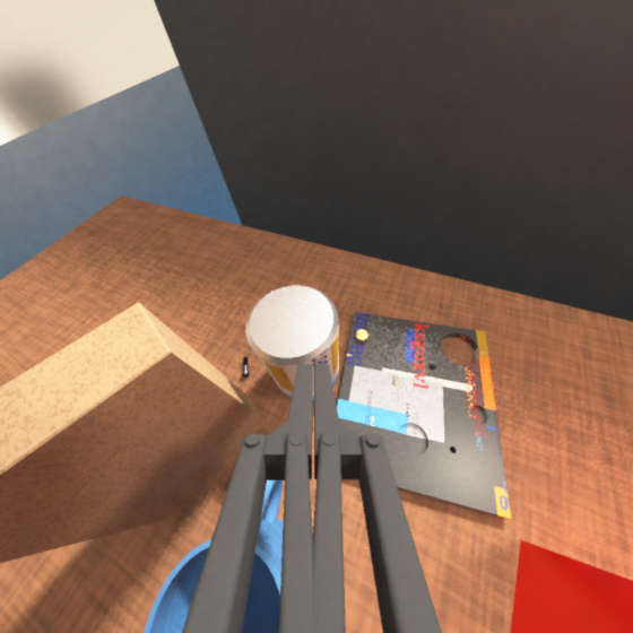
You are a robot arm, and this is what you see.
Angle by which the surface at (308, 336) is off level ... 0°
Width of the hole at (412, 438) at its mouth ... 1 inch
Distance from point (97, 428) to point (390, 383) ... 9 inches
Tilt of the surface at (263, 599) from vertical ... 90°
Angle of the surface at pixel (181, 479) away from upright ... 0°
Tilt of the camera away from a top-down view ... 33°
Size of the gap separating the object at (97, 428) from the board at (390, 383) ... 3 inches
